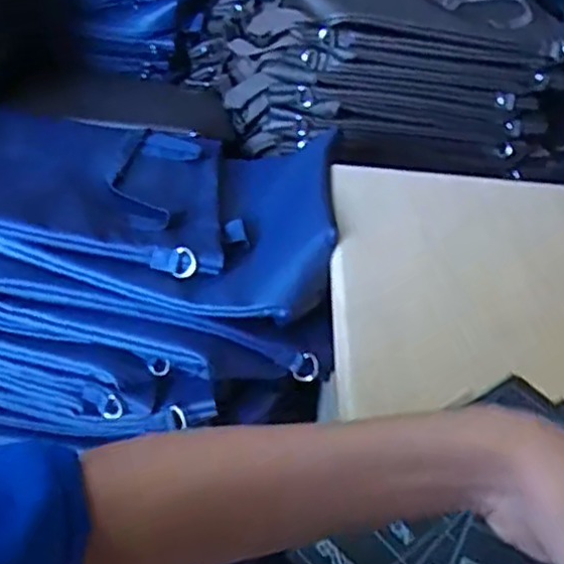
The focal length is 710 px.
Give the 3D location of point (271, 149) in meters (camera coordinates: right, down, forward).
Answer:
(-0.015, -0.190, 0.996)

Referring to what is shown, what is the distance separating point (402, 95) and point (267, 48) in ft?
0.64

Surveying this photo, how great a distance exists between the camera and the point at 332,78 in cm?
90.7

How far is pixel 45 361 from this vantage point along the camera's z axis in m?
0.64

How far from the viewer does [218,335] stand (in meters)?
0.65

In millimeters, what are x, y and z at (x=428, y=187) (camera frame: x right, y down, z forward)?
(143, -93, 690)

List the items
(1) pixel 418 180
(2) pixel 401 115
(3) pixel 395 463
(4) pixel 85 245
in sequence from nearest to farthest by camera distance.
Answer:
(3) pixel 395 463 → (4) pixel 85 245 → (1) pixel 418 180 → (2) pixel 401 115

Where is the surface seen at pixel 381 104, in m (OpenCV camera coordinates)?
(0.132, -0.237, 0.925)

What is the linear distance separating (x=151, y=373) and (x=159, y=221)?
14.7 centimetres

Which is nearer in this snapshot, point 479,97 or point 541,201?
point 541,201

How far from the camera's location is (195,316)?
63.6 centimetres

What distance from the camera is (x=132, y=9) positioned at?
1175 millimetres

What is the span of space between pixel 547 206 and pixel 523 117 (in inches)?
13.95

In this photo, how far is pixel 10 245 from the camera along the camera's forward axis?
628mm

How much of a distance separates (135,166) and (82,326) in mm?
248

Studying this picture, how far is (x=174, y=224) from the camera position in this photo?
69.3cm

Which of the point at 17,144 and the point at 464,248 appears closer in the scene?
the point at 464,248

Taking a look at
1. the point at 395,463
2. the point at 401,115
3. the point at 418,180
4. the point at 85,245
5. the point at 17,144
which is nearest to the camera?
the point at 395,463

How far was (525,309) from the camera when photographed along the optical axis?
57.6cm

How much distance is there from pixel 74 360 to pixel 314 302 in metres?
0.22

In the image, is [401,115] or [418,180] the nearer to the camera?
[418,180]

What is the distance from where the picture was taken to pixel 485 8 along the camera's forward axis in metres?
0.96

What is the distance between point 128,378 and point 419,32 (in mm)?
559
